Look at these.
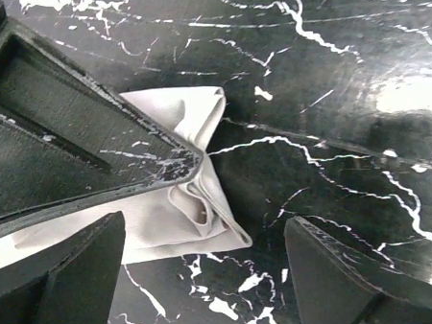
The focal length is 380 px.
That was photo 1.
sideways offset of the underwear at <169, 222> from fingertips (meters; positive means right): -0.017
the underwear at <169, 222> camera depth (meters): 0.176
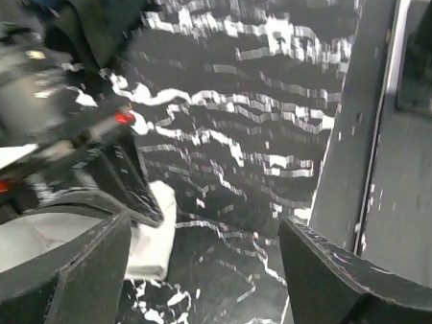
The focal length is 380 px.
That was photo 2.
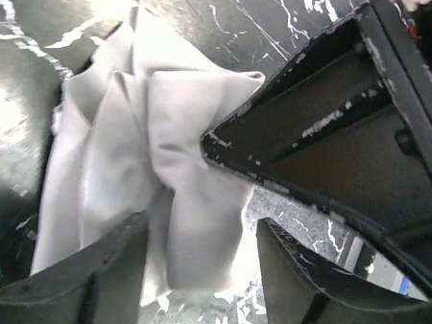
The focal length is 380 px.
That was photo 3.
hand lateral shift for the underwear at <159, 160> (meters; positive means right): -0.018
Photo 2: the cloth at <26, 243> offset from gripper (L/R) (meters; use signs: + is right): -0.143
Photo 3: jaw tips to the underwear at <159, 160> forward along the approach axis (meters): 0.020
